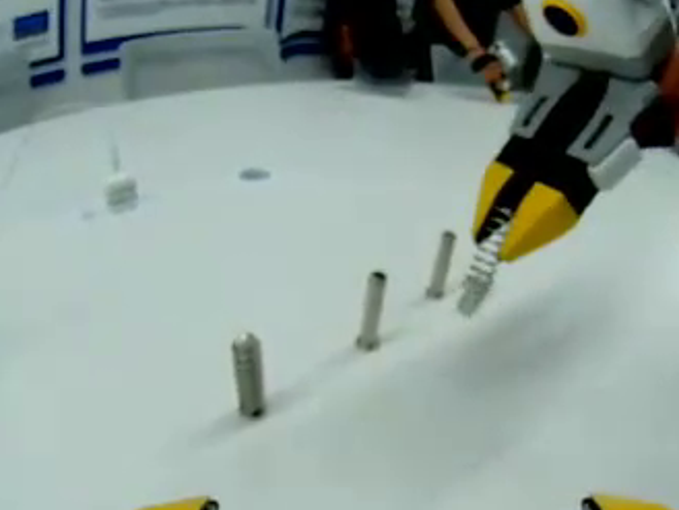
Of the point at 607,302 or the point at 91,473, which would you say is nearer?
the point at 91,473

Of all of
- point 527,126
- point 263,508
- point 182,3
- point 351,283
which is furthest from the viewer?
point 182,3

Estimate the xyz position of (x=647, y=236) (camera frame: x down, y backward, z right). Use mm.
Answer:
(-39, -534, 450)

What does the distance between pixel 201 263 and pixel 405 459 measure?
9.37 inches

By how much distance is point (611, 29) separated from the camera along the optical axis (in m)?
0.17

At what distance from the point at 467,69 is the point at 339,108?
0.85 m

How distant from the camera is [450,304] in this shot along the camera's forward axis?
349 millimetres

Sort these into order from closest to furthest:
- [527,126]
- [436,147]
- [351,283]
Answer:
[527,126]
[351,283]
[436,147]

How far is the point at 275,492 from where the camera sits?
7.86 inches

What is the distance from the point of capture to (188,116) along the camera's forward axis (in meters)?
0.78

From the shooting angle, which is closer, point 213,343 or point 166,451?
point 166,451

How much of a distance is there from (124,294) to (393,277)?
226mm

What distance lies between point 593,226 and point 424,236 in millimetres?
273

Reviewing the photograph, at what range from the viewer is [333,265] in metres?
0.38

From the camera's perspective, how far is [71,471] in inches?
7.46

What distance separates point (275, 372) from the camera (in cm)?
27.1

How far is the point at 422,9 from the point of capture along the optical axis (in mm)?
1435

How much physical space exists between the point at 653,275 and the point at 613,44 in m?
0.38

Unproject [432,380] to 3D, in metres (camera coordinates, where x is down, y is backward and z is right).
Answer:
(0.082, -0.274, 0.060)

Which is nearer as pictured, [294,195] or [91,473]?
[91,473]

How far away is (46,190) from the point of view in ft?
1.57

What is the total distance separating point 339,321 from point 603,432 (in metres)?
0.21

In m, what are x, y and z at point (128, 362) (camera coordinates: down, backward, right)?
(0.068, -0.265, -0.144)
